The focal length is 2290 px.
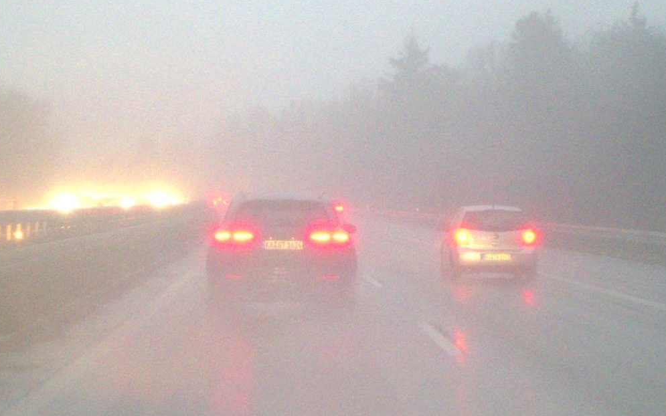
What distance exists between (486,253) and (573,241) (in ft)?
5.22

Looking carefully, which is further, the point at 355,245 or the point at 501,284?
the point at 501,284

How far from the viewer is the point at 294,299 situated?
2695 centimetres

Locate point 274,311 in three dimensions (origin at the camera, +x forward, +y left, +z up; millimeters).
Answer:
(26980, 689, -1207)

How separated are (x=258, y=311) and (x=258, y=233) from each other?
907mm

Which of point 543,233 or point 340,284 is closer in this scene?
point 340,284

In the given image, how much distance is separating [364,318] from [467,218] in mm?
14663

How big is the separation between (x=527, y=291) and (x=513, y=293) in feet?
0.89

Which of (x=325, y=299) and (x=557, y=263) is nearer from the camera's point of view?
(x=325, y=299)

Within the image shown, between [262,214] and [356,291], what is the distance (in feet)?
4.68

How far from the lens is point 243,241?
1068 inches

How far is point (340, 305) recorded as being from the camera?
27.0 m

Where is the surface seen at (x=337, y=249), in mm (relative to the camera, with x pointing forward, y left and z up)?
(26979, -47, -486)

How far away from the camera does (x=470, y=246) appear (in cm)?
4150

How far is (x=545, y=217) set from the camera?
41441 millimetres

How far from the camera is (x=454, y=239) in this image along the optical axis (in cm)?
4153

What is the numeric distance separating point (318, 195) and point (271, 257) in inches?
36.3

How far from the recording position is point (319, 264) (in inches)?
1062

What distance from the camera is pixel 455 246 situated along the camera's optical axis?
41.2 metres

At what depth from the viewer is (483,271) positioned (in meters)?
41.4

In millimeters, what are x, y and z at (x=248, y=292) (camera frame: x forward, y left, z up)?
(26962, 995, -987)
